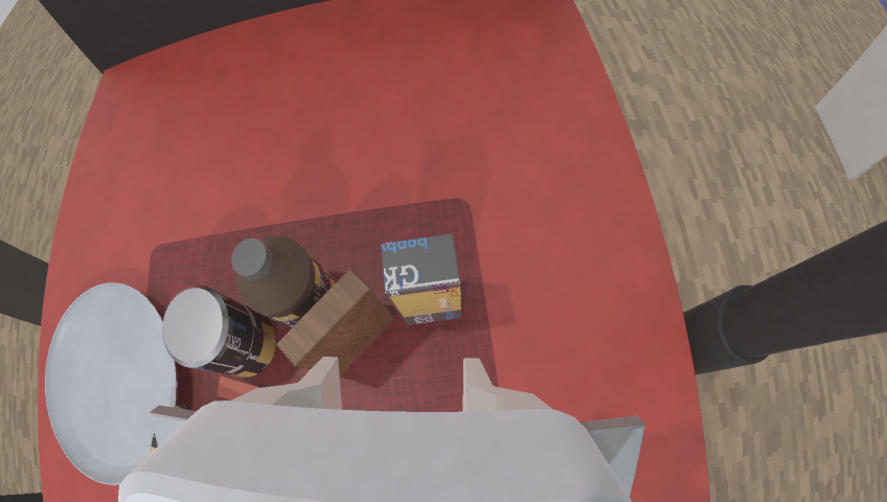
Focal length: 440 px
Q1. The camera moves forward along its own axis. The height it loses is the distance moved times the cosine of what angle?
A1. 20°

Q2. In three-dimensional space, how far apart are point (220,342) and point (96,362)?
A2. 0.283 m

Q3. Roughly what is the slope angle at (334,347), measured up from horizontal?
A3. 90°

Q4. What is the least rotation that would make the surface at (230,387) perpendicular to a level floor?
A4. 90°

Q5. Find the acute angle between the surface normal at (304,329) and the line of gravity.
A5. 0°

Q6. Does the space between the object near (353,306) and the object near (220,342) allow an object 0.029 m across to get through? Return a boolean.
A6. True

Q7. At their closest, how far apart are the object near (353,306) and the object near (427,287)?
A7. 0.012 m

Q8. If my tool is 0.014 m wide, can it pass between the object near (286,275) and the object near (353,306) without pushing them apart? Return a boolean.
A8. True

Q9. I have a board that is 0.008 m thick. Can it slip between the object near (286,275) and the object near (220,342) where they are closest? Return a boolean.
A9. True

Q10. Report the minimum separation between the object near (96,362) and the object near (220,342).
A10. 0.047 m

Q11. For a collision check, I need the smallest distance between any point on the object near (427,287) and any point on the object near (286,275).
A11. 0.066 m

